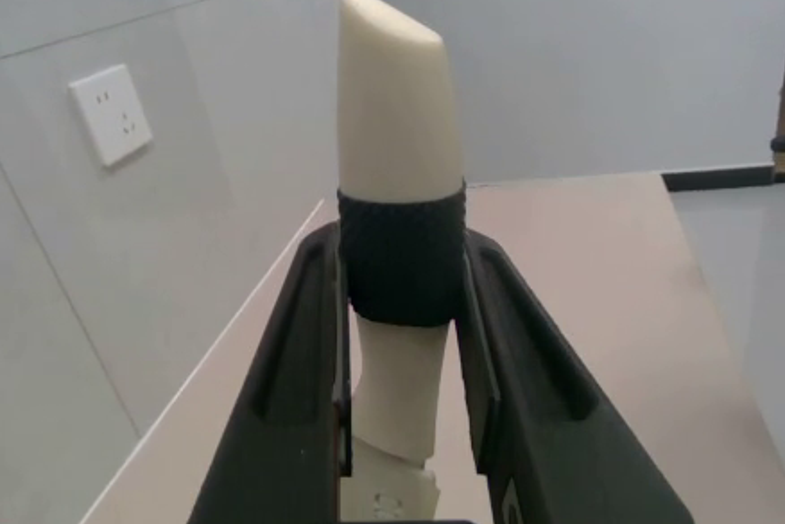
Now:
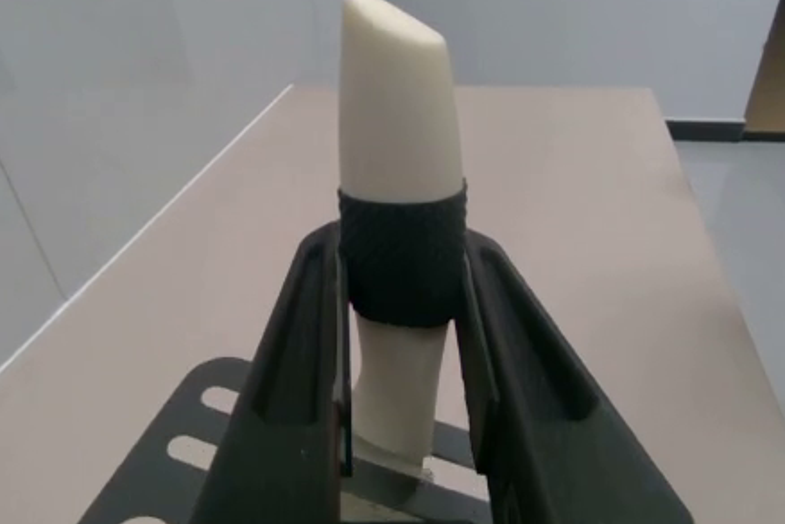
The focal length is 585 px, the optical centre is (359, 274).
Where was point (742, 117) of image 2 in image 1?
[771, 160]
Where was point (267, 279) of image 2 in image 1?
hidden
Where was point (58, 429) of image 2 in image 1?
out of view
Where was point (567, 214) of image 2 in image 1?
[587, 314]
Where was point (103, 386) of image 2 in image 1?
[179, 519]
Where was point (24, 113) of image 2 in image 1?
[100, 284]
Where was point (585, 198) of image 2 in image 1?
[603, 295]
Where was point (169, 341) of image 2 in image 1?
hidden
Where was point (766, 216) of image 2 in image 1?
out of view
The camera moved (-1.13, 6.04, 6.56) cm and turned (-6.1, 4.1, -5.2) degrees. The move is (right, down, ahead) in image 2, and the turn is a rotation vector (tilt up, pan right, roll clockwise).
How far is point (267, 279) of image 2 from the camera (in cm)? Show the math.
Same point in image 1: hidden, so can't triangulate
Depth by eye ~ 60.4 cm
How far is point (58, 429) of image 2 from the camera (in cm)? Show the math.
Same point in image 1: out of view, so can't triangulate
Depth by eye ~ 45.0 cm
